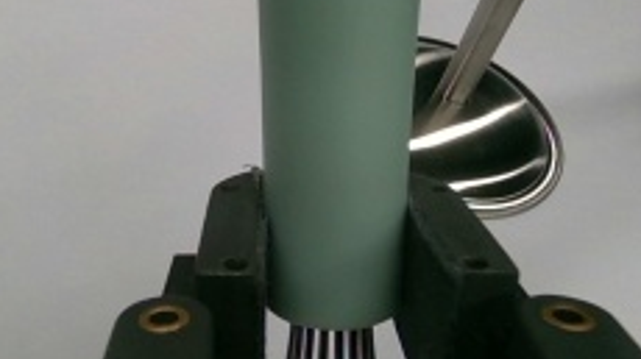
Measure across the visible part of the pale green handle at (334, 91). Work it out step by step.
Physical size ≈ 2.1 cm
Edges: (263, 91), (411, 91)
Apparent size = 411 - 263 = 148 px
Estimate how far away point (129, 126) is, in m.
0.316
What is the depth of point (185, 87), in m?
0.341
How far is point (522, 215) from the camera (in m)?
0.321
